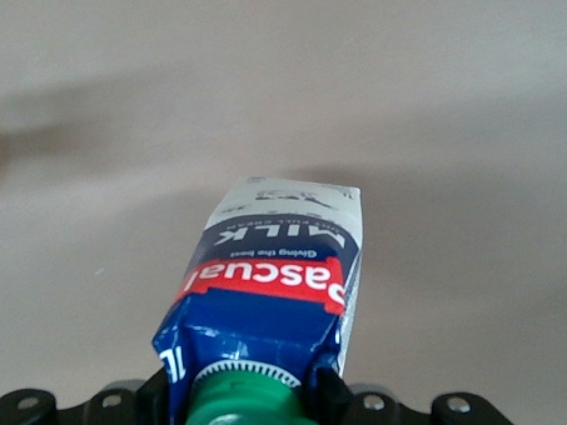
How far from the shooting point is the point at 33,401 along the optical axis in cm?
10.7

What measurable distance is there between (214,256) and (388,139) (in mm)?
272

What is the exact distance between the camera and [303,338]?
0.122 metres

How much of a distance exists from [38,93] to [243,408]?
0.355m

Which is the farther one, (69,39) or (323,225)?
(69,39)

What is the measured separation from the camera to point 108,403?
0.376ft

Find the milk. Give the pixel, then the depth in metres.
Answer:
[272, 266], 0.142 metres

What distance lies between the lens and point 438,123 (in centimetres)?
38.8

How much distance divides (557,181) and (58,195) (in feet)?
1.348

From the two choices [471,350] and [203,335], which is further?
[471,350]

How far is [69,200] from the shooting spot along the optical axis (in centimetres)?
39.7

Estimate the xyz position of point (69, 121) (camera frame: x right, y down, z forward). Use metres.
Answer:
(-0.172, -0.073, 0.386)

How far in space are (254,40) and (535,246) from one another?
287 millimetres

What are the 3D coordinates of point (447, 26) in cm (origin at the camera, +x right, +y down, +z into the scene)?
(12.9, -14.6, 37.5)

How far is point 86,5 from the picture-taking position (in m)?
0.371

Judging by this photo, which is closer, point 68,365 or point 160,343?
point 160,343

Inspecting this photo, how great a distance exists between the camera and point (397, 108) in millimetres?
386

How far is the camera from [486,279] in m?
0.410
